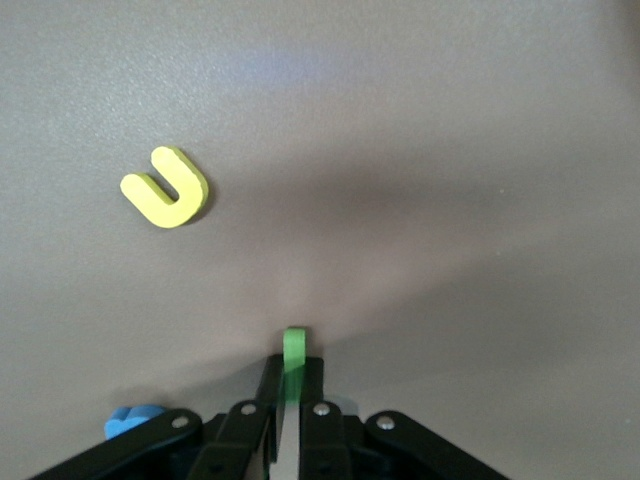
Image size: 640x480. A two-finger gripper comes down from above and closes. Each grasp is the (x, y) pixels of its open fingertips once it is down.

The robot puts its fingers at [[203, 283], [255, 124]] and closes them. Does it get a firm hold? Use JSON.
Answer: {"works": false, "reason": "slips"}

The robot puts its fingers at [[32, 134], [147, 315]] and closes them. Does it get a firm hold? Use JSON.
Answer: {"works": false, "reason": "misses"}

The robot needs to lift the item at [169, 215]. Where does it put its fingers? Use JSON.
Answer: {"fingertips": [[128, 231], [219, 143]]}

